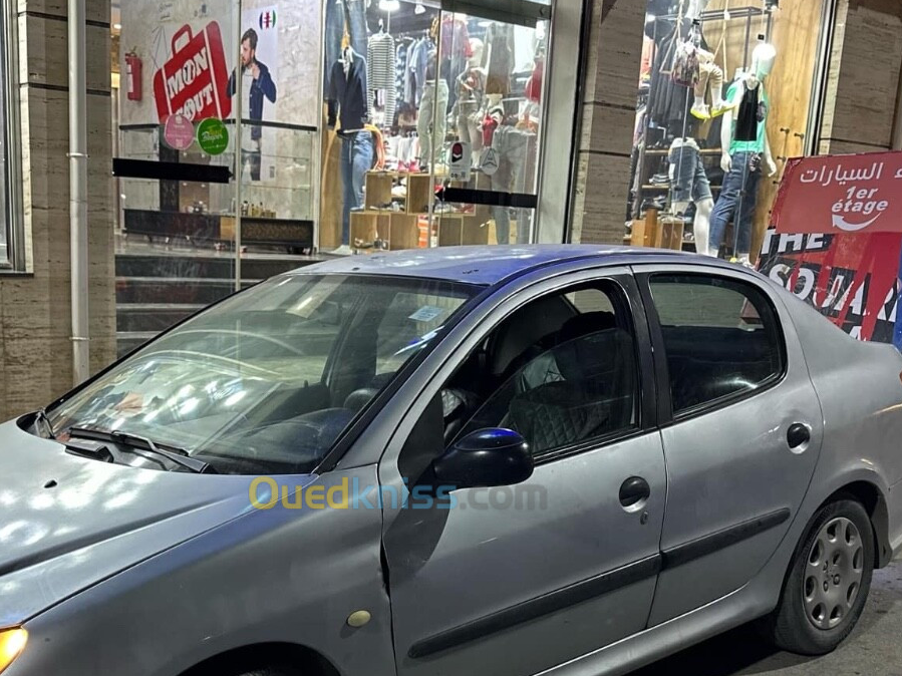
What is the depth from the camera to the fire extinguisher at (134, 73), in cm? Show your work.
Opposite edges: (133, 51), (133, 101)
Real size across the view ≈ 32.9 cm
Size in the image = 101 - 51 = 50 px
Focal length ≈ 1150 px
Distance from the camera = focal length × real size / size in the image = 1150 × 32.9 / 50 = 756.7 cm
